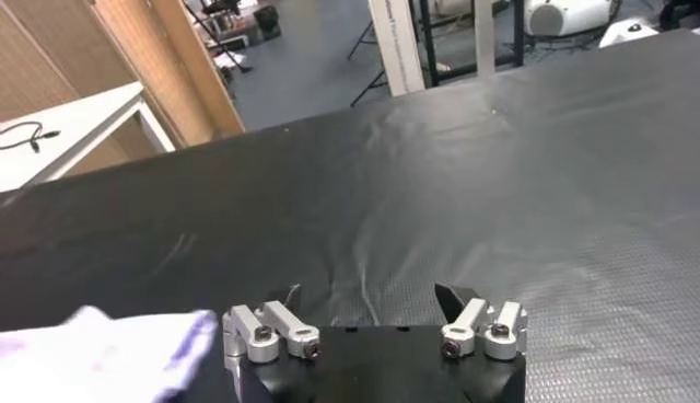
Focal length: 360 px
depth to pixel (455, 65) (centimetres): 249.5
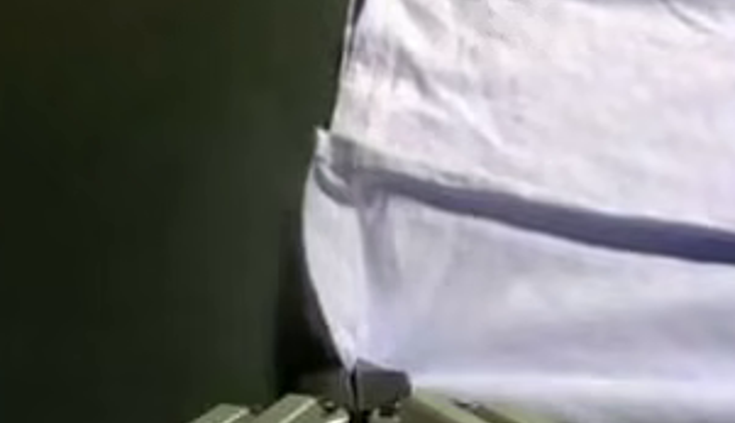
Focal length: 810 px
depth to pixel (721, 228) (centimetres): 28.3
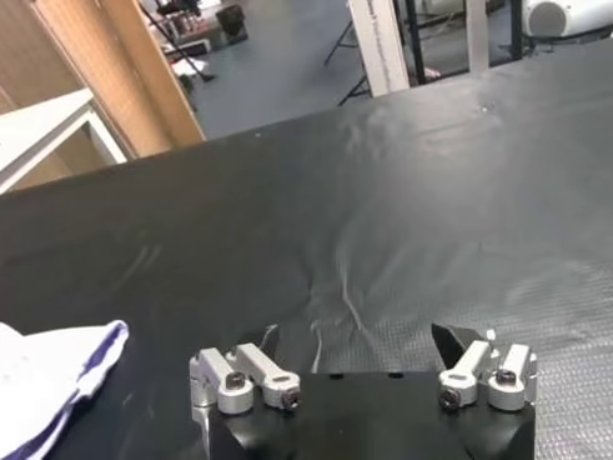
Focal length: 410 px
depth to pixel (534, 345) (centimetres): 22.3
